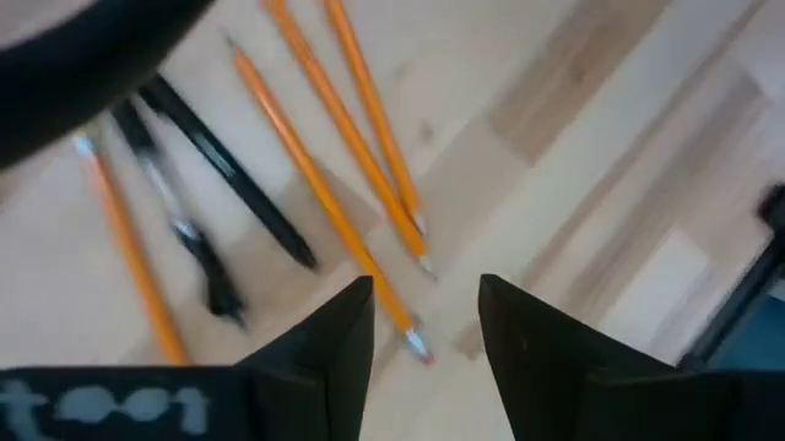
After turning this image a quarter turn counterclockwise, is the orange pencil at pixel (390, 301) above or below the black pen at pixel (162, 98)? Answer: Above.
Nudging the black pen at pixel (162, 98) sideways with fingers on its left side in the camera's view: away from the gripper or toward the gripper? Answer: Toward the gripper.
